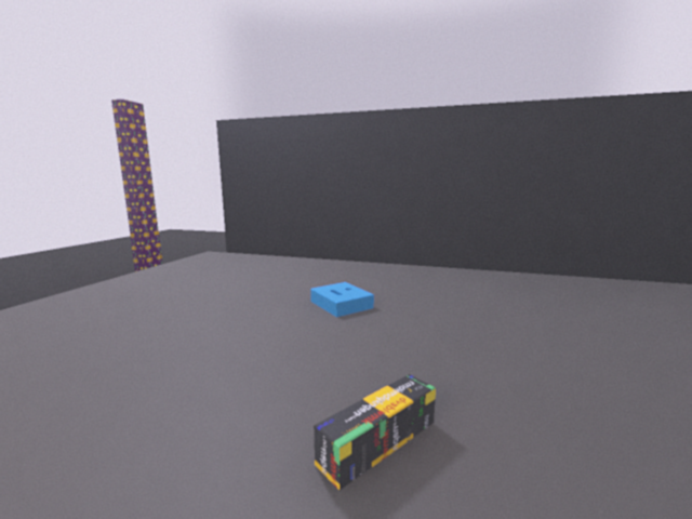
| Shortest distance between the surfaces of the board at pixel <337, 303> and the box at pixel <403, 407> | 0.164 m |
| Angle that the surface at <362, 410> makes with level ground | 0 deg |
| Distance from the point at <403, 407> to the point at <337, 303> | 0.195 m |
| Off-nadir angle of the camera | 77 deg |
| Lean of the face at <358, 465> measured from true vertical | 0 deg |
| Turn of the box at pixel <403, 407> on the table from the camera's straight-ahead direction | 50 deg |
